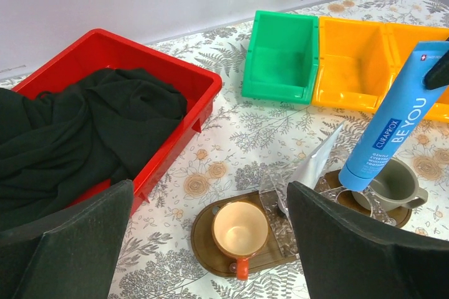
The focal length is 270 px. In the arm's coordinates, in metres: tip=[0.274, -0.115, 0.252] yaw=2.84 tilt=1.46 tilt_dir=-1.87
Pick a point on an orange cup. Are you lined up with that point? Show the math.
Orange cup: at (239, 227)
Where the gripper would land if it went straight down: (219, 264)
Error right in the picture ≈ 0.024 m
Error up in the picture ≈ 0.031 m
Picture right, in the arm's axes = (cos(yaw), sin(yaw)) = (cos(2.84), sin(2.84)) = (-0.955, 0.297)
Picture up, in the arm's axes = (-sin(yaw), cos(yaw)) = (-0.297, -0.955)
Move = error right · picture right + error up · picture up = 0.024 · (-0.955, 0.297) + 0.031 · (-0.297, -0.955) = (-0.032, -0.022) m
New position = tip + move = (0.274, -0.115) + (-0.032, -0.022) = (0.242, -0.137) m
Distance to move = √((-0.032)² + (-0.022)²) = 0.039 m
Lined up (within 0.02 m)? 0.039 ≥ 0.02, so no
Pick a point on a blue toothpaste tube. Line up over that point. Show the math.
Blue toothpaste tube: at (408, 101)
Where the gripper would land if it went straight down: (219, 264)
Error right in the picture ≈ 0.144 m
Error up in the picture ≈ 0.072 m
Picture right, in the arm's axes = (cos(yaw), sin(yaw)) = (cos(2.84), sin(2.84)) = (-0.955, 0.297)
Picture up, in the arm's axes = (-sin(yaw), cos(yaw)) = (-0.297, -0.955)
Move = error right · picture right + error up · picture up = 0.144 · (-0.955, 0.297) + 0.072 · (-0.297, -0.955) = (-0.159, -0.026) m
New position = tip + move = (0.274, -0.115) + (-0.159, -0.026) = (0.115, -0.141) m
Distance to move = √((-0.159)² + (-0.026)²) = 0.161 m
Lined up before moving (within 0.02 m)? 0.161 ≥ 0.02, so no
